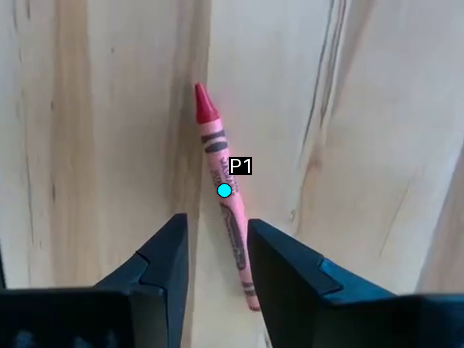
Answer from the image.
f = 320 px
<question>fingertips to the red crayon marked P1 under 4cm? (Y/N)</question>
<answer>Y</answer>
